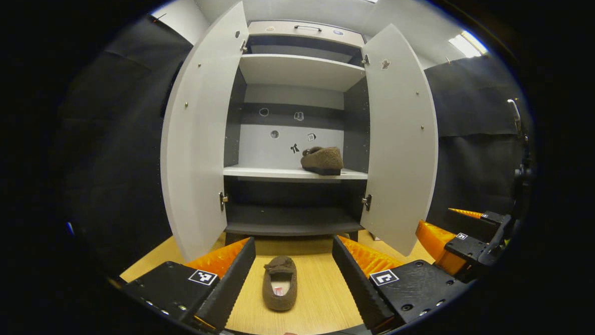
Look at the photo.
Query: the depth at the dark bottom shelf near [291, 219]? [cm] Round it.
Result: 55 centimetres.
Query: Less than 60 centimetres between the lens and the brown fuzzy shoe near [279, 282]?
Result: Yes.
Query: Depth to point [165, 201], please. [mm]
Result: 172 millimetres.
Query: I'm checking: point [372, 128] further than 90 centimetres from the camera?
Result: No.
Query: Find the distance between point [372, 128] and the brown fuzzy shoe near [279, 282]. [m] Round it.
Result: 0.59 metres.
